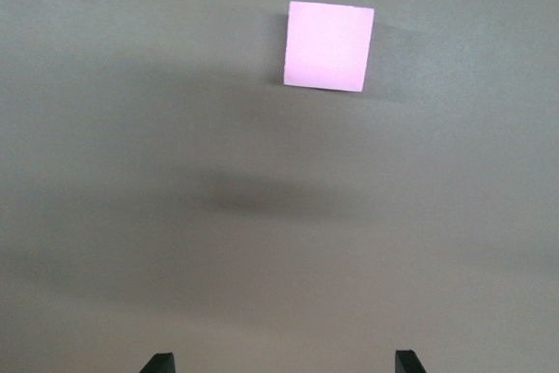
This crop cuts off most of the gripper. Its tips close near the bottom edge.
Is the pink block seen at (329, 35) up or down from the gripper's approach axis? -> up
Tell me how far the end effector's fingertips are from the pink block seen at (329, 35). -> 0.229 metres
